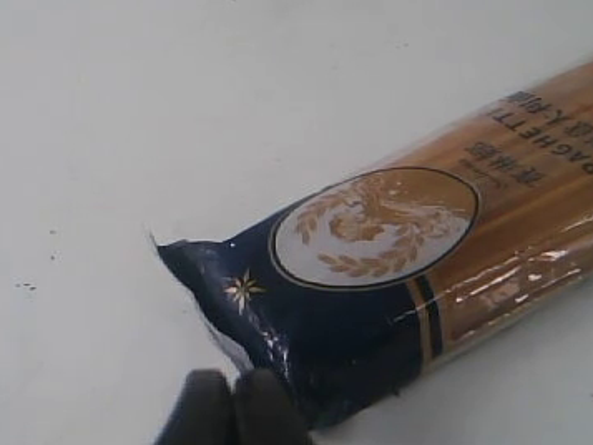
Which sits further from the lens, the surface at <236, 146> or the surface at <122, 321>?
A) the surface at <236, 146>
B) the surface at <122, 321>
A) the surface at <236, 146>
Distance of the surface at <115, 63> from the lens?
A) 8 in
B) 17 in
C) 73 in
D) 35 in
B) 17 in
The surface at <240, 108> — depth?
A) 16 in
B) 33 in
A) 16 in
Tell me the distance from the camera to the surface at <394, 107>.
A) 15 in
B) 27 in
A) 15 in
